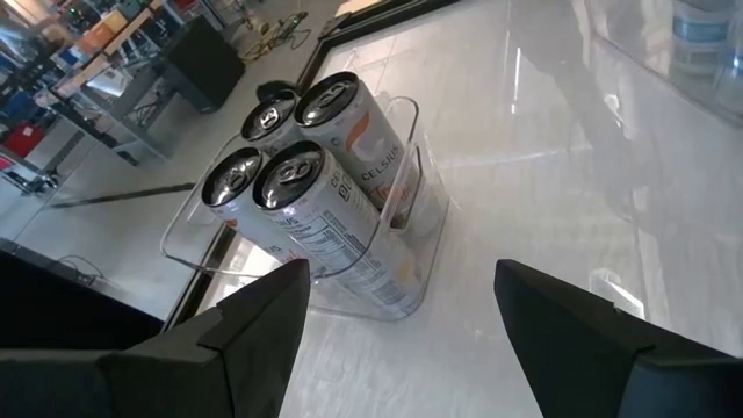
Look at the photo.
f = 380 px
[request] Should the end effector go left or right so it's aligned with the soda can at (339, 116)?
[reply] left
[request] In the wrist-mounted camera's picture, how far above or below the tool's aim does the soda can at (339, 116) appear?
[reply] up 3.0 centimeters
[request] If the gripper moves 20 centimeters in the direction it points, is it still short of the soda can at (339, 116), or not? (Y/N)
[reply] N
